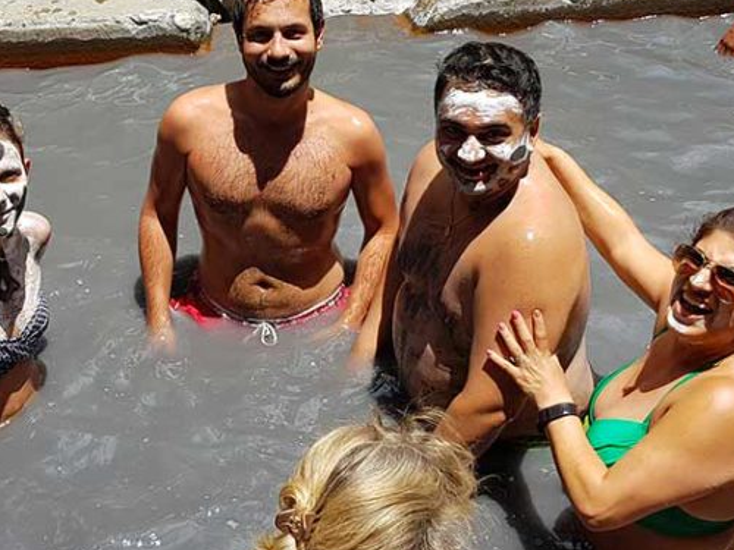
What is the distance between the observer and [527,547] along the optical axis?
355 centimetres

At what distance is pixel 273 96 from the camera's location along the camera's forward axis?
394cm

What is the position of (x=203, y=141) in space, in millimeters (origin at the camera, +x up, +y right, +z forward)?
(432, -530, 4052)

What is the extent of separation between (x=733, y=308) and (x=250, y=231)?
1766 mm

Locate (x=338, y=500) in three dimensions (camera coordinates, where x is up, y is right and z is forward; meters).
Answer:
(-0.38, -0.05, 2.09)

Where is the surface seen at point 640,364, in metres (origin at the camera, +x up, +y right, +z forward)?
(-0.24, 0.75, 3.39)

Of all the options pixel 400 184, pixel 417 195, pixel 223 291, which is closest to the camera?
pixel 417 195

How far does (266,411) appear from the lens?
4116mm

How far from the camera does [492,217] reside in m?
3.36

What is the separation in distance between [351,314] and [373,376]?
0.30 m

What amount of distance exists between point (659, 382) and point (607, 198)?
0.66 metres

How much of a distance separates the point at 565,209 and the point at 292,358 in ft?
4.33

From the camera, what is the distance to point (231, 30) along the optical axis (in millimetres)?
6484

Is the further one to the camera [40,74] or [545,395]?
[40,74]

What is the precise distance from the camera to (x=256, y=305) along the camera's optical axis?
14.3 feet

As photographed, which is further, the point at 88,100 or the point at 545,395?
the point at 88,100

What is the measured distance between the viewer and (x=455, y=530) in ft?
7.18

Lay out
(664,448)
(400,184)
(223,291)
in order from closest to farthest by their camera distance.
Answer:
(664,448), (223,291), (400,184)

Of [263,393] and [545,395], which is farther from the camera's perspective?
[263,393]

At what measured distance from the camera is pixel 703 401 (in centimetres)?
289

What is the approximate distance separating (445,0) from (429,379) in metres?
3.28

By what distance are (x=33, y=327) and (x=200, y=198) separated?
2.37 ft

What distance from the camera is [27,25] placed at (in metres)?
6.05
